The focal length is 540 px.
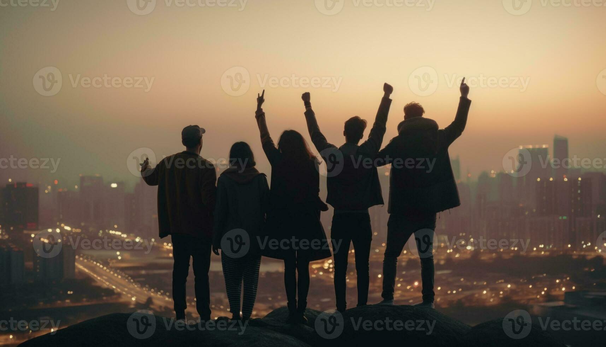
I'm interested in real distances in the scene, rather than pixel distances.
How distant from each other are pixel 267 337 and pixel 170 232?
1707 mm

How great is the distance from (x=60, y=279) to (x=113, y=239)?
5617cm

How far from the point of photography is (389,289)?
6.55 m

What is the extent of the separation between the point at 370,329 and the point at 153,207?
41982 mm

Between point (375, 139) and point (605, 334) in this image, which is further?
point (605, 334)

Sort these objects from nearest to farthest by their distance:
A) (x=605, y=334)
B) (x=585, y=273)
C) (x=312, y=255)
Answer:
(x=312, y=255) < (x=605, y=334) < (x=585, y=273)

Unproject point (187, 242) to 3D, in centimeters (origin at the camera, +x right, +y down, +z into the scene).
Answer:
(-135, 80, 627)

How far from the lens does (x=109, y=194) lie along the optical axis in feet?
223

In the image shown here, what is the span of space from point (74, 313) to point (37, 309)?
488 centimetres

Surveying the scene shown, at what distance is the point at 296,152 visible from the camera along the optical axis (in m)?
5.88

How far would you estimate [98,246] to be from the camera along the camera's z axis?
11.0 m

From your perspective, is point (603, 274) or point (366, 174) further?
point (603, 274)

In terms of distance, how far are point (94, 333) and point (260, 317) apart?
1908 millimetres

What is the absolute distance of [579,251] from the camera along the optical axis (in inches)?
3004

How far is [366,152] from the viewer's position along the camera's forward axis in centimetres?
627

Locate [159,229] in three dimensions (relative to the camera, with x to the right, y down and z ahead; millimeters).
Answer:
(-1687, 653, 6312)

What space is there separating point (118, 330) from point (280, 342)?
185 cm

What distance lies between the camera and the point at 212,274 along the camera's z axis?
240 feet

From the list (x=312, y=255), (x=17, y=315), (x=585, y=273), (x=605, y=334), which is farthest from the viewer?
(x=585, y=273)

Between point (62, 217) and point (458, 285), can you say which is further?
point (62, 217)

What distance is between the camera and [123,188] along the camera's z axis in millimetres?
54344

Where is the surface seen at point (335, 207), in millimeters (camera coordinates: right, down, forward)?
(382, 392, 6250)

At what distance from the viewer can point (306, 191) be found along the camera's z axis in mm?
5906
